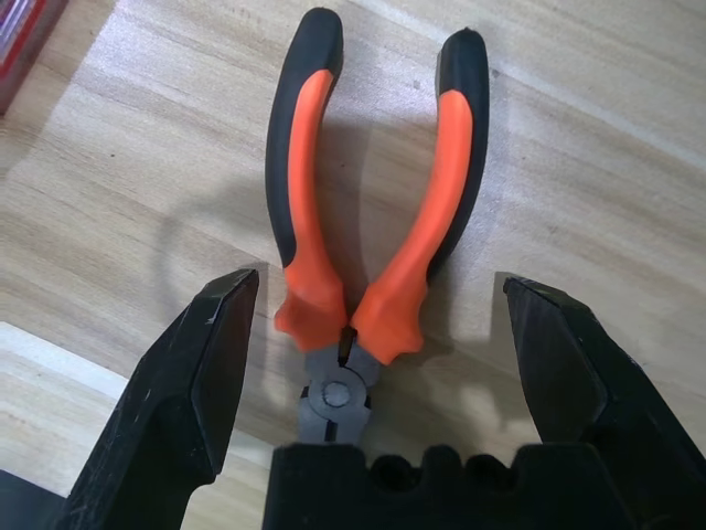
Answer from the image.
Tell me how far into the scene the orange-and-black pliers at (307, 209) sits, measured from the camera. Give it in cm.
I'd estimate 11.4 centimetres.
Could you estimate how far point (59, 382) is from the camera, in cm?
I'd say 15.1 centimetres.
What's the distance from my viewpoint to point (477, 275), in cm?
13.7 centimetres.
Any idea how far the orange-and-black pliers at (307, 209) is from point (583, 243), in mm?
About 86 millimetres, straight-line.
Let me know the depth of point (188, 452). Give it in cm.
Depth: 8.3 centimetres.
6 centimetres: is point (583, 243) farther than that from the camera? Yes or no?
Yes
